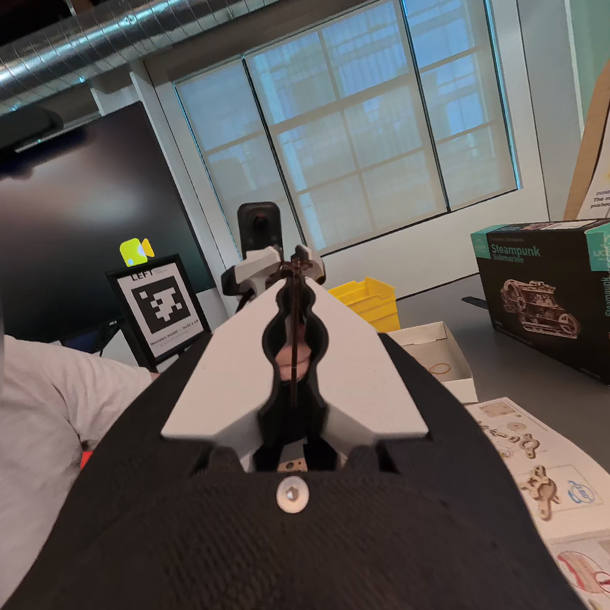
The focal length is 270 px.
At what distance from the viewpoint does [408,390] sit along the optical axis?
0.248ft

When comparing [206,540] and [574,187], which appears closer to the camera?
[206,540]

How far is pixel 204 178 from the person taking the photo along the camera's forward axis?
2771 millimetres

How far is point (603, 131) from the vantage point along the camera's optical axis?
1.082 ft

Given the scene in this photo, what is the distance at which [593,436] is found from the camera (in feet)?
0.843

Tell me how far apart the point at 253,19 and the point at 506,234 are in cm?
326.1

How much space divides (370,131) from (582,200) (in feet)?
9.678

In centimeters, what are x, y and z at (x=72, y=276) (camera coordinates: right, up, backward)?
(-127.6, 15.8, -147.1)

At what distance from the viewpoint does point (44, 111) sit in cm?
122.1

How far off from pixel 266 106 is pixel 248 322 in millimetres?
3296

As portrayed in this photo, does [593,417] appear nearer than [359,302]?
Yes

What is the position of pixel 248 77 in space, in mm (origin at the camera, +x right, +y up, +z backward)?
(-552, 2212, -2648)

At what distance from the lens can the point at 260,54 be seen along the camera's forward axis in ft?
8.563

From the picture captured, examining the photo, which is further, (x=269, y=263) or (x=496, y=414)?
(x=496, y=414)

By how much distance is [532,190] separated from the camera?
288.4 cm

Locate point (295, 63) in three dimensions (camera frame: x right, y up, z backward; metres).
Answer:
(-0.096, 2.334, -2.637)

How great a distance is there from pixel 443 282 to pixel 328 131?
6.545 feet

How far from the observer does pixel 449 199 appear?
9.634 feet

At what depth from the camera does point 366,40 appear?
8.586 ft

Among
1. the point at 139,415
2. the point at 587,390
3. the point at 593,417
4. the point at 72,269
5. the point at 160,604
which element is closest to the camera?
the point at 160,604

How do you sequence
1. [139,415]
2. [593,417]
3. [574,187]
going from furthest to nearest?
[574,187] > [593,417] > [139,415]

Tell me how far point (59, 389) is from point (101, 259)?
142.7 cm

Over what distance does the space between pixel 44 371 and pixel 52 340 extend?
1.683m
